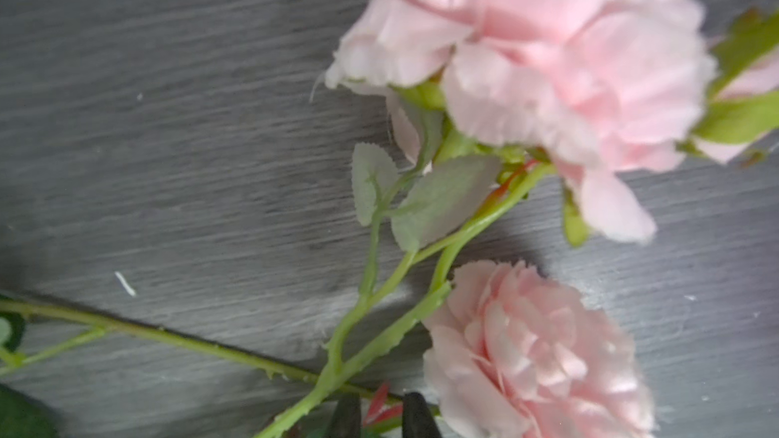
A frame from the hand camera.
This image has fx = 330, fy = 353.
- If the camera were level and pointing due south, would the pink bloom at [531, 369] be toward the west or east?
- West
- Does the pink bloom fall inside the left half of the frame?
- No
